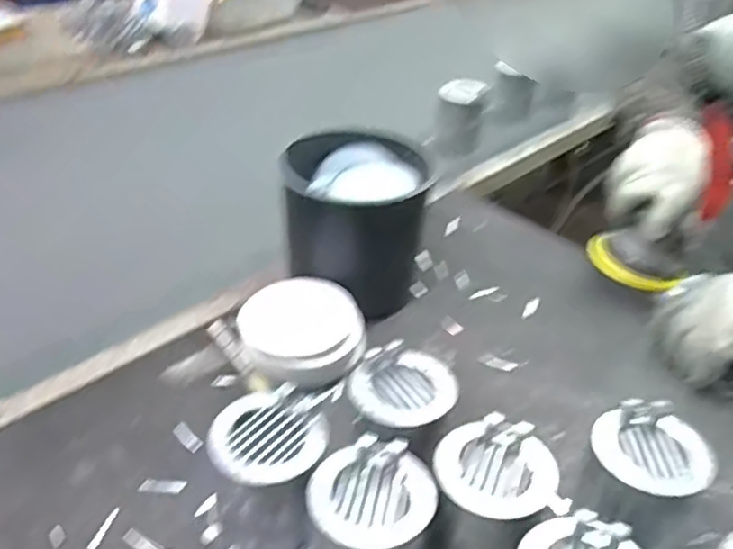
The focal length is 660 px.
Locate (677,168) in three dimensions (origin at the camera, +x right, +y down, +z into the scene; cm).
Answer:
(37.1, -12.6, 78.4)

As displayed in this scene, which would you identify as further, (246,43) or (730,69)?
(246,43)

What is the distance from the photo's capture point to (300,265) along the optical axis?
791 mm

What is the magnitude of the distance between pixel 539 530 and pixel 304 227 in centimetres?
44.3

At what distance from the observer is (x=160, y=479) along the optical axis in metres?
0.598

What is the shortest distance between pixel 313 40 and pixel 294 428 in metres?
1.434

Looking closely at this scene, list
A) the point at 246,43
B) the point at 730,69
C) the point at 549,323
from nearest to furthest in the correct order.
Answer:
the point at 549,323, the point at 730,69, the point at 246,43

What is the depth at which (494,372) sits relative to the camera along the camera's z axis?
746 millimetres

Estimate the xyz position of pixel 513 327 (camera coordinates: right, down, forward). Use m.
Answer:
(0.183, 0.065, 0.815)

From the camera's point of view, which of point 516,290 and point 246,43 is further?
point 246,43

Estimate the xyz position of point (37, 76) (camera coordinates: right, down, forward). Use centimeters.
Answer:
(-68.7, -41.4, 137.0)

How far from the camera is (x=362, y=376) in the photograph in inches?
21.97

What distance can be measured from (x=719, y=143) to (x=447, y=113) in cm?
78.7

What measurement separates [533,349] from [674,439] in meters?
0.257

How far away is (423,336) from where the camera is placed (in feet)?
2.560

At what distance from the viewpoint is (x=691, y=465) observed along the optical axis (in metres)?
0.514

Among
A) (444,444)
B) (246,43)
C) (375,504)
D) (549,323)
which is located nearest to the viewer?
(375,504)

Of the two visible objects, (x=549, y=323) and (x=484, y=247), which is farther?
(x=484, y=247)

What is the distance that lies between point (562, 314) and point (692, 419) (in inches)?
7.86

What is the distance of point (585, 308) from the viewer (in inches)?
33.68

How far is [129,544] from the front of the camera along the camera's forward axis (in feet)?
1.799

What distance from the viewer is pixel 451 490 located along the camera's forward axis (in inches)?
19.06

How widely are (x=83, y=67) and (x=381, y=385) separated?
1.173 m
